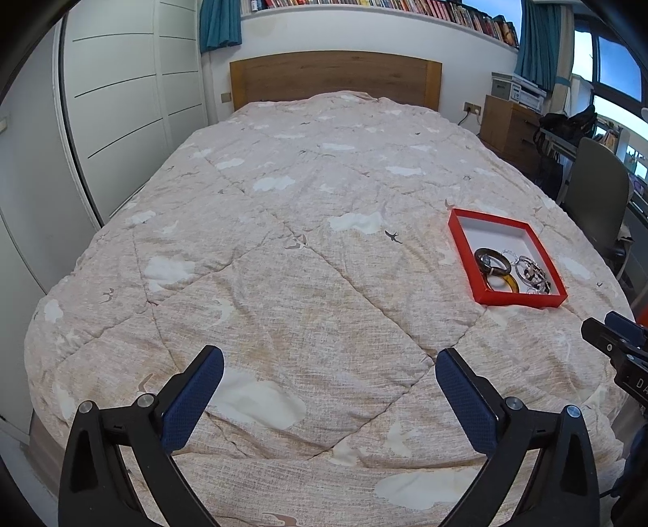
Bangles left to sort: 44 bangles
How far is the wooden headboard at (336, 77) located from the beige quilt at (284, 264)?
1715 mm.

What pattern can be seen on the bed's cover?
It has pale cloud-like shapes scattered over a beige background.

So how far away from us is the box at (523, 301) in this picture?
298 mm.

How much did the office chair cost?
Can't tell from the photo

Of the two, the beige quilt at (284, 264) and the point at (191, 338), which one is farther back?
The beige quilt at (284, 264).

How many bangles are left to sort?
There are 44 bangles left to sort.

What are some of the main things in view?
Bed, quilt, headboard, books, curtains, chair, box of jewelry, gripper

